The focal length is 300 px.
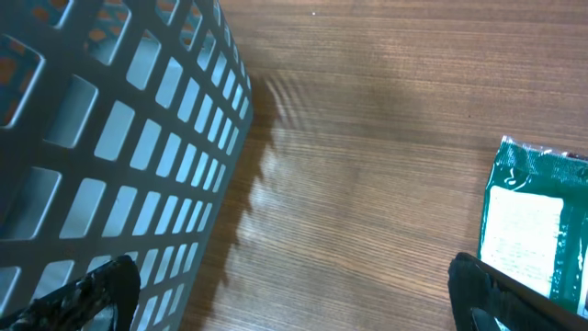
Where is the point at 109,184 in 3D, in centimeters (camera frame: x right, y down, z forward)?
(-9.0, 0.9, 14.4)

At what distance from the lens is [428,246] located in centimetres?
27.0

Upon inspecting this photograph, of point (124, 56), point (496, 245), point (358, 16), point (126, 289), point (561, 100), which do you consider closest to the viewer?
point (126, 289)

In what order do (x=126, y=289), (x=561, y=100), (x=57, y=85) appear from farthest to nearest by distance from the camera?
(x=561, y=100)
(x=57, y=85)
(x=126, y=289)

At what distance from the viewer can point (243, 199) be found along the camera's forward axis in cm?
31.8

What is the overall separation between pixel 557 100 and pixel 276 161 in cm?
27.5

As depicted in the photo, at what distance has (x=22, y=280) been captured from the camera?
0.377 ft

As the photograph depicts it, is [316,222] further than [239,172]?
No

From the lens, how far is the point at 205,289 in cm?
30.4

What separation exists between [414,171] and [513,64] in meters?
0.14

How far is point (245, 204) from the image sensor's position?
0.32 meters

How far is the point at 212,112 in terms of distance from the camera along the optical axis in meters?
0.23

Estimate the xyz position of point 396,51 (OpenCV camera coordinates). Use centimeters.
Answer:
(10.9, -12.5, 32.1)

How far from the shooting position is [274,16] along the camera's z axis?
366 mm

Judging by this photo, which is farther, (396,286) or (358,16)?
(358,16)

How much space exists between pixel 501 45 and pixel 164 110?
0.32 meters

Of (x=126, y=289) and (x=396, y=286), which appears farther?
(x=396, y=286)

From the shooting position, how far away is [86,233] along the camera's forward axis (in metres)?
0.14

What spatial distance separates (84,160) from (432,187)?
0.885 ft

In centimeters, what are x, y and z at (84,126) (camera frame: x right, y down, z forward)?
(-8.9, -1.7, 12.5)

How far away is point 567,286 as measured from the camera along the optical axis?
0.23 metres

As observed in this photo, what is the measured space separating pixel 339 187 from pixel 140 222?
18.5 centimetres

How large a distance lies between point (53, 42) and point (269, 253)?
24.1 centimetres
